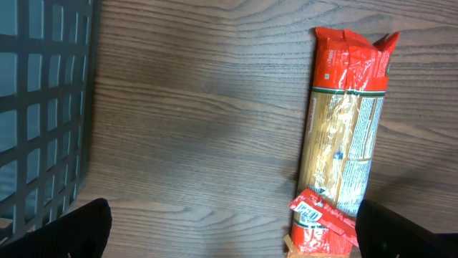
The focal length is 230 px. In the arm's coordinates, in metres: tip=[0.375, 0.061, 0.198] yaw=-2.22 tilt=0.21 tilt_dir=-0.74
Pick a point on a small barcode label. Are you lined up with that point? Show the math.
Small barcode label: pixel (304, 210)
Spot straight below the gripper: (226, 117)
Error right in the picture ≈ 0.103 m
Error up in the picture ≈ -0.118 m
Picture right, in the arm's axes = (cos(yaw), sin(yaw)) = (cos(-2.22), sin(-2.22)) = (-0.605, -0.797)
Picture up, in the arm's axes = (-sin(yaw), cos(yaw)) = (0.797, -0.605)
Move = error right × picture right + error up × picture up = 0.103 × (-0.605, -0.797) + (-0.118) × (0.797, -0.605) = (-0.156, -0.011) m
New position = tip + move = (0.375, 0.061) + (-0.156, -0.011) = (0.219, 0.050) m
Length of the move = √((-0.156)² + (-0.011)²) = 0.156 m
Lined up (within 0.02 m)? 0.156 ≥ 0.02, so no
